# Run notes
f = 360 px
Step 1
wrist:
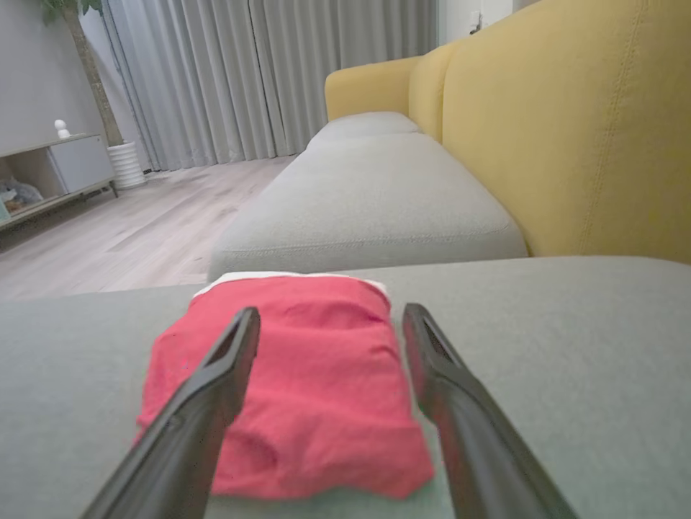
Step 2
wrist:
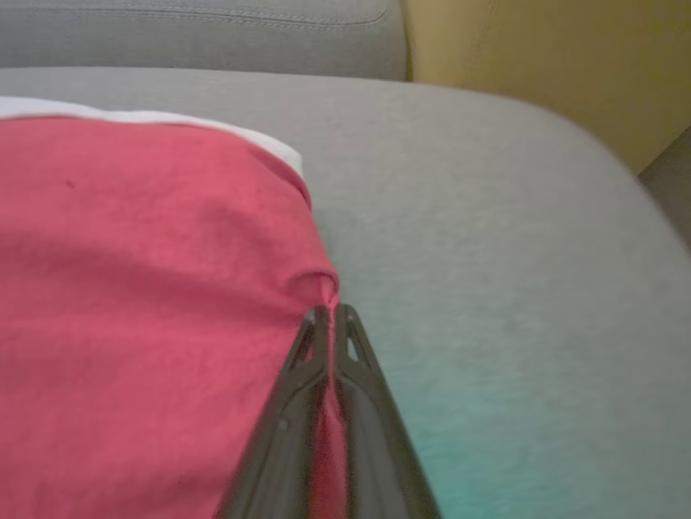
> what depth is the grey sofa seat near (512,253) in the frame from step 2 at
21.0 cm
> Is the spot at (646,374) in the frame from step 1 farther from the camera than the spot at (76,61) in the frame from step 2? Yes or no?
no
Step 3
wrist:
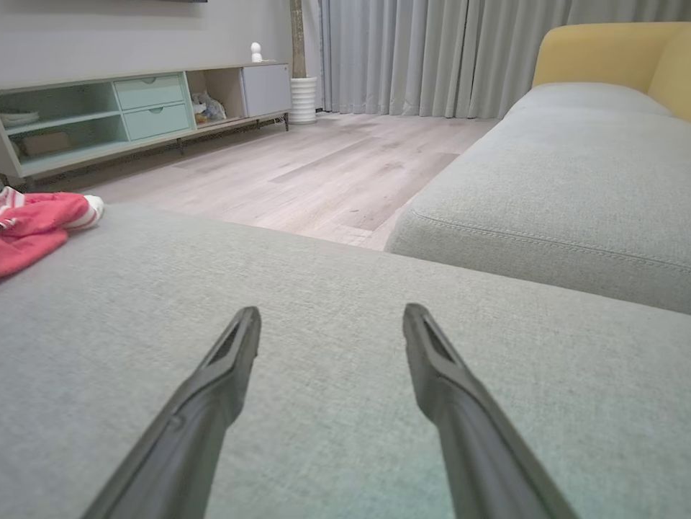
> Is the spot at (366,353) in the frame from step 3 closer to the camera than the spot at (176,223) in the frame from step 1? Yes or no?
yes
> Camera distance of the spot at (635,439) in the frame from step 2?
15.7 cm
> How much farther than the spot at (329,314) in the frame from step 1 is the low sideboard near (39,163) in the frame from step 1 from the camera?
200.8 cm
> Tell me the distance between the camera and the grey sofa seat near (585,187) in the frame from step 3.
51.2 cm
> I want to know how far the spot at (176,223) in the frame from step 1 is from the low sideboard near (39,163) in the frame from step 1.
116.2 cm
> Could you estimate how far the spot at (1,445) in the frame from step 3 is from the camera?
14.2 cm
